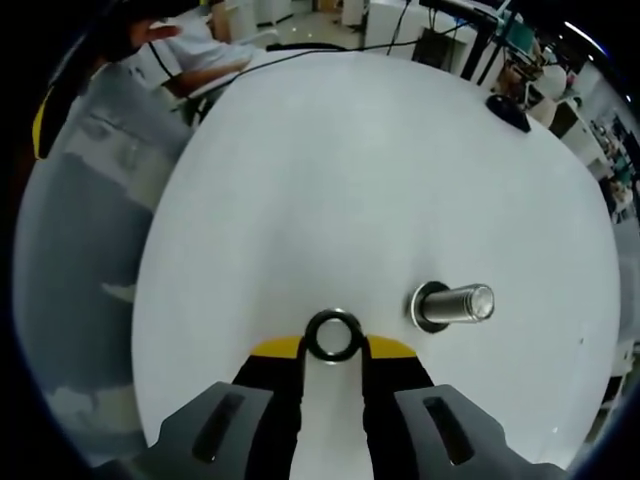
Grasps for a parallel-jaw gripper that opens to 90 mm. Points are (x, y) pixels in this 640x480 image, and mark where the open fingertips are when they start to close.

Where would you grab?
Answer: [[448, 271], [448, 342]]

